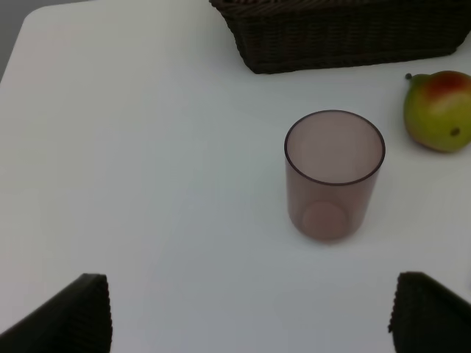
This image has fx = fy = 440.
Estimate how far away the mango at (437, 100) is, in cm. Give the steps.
Physical span ~ 6.5 cm
Edges: (437, 72), (437, 151)
Span in pixels = 151 - 72 = 79 px
Depth = focal length * physical span / span in pixels = 440 * 6.5 / 79 = 36.2 cm
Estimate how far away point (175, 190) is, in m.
0.400
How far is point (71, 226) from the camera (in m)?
0.385
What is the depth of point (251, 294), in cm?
33.6
